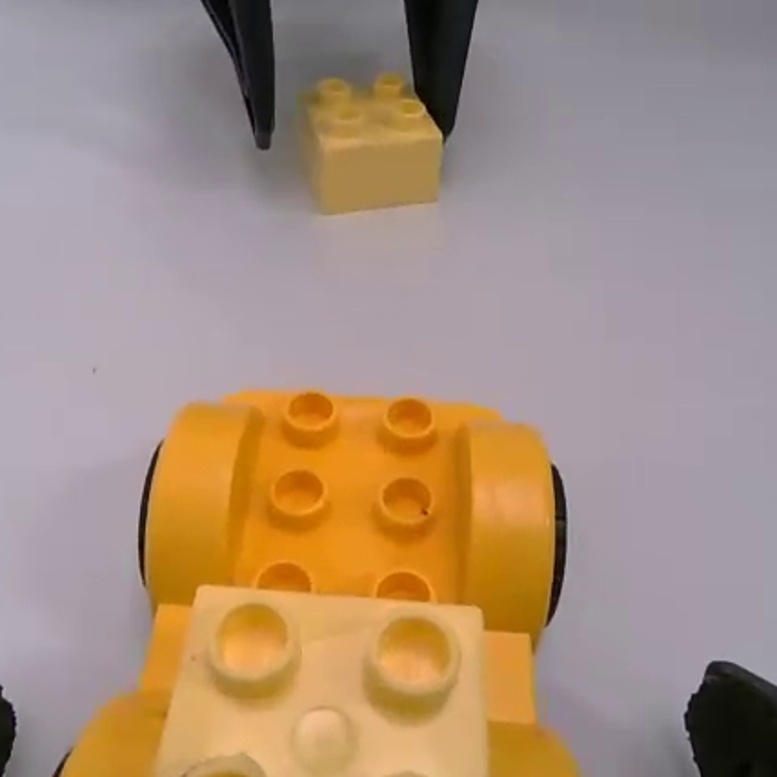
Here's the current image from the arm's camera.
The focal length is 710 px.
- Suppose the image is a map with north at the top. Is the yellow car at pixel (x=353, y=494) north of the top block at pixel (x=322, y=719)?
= yes
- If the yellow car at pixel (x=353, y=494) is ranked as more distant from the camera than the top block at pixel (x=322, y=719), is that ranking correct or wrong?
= correct
